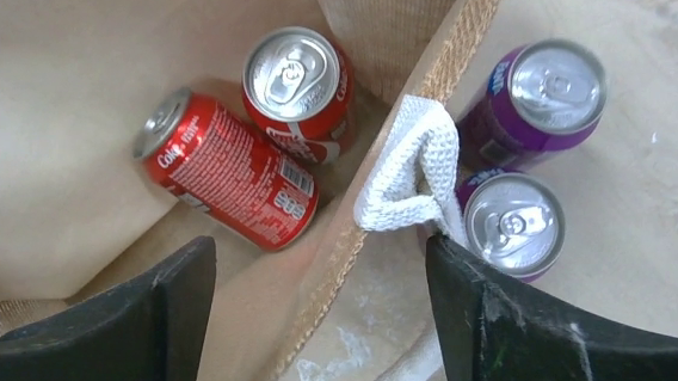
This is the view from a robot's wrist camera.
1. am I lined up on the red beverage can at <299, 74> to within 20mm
no
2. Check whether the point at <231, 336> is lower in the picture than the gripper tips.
yes
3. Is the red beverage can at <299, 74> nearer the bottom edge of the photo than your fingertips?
no
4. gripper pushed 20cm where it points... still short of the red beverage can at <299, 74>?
no
